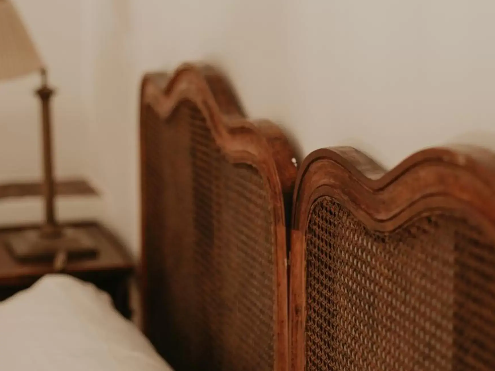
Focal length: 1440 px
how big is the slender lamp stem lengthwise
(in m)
0.37
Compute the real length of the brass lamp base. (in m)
0.19
